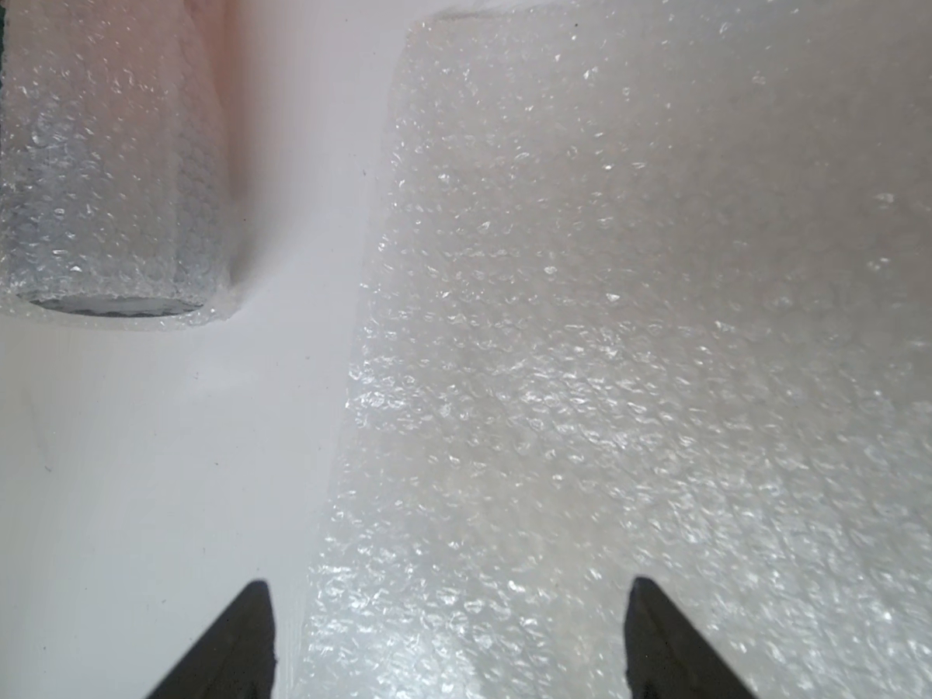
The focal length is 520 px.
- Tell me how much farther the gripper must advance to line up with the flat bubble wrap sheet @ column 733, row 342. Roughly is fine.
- 10 cm
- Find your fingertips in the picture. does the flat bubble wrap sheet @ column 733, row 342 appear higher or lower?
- higher
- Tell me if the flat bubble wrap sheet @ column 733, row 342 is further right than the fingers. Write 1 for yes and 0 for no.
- 1
